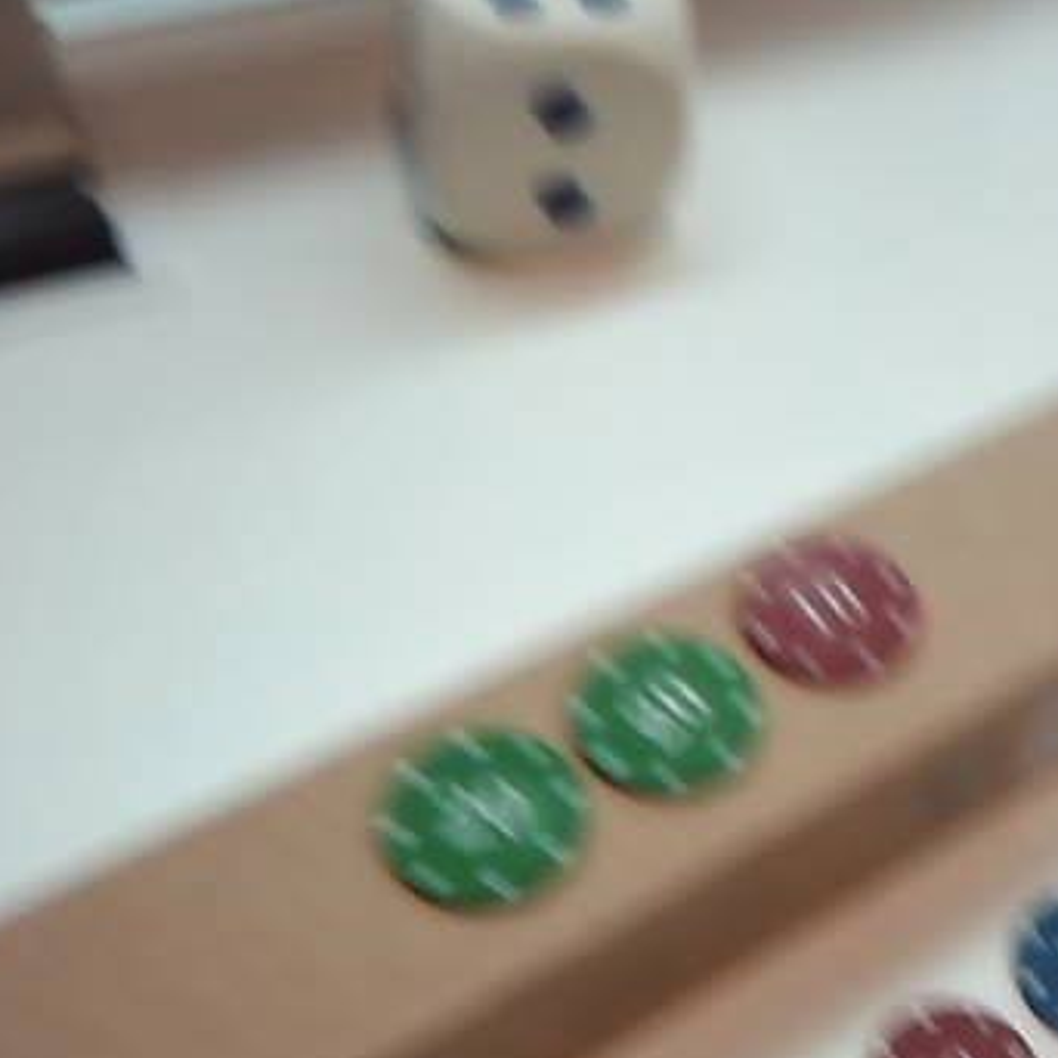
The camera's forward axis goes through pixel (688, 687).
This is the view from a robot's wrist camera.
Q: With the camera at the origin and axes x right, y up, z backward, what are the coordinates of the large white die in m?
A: (-0.041, 0.182, -0.402)
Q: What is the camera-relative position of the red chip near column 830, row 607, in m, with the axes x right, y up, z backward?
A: (0.030, 0.017, -0.297)
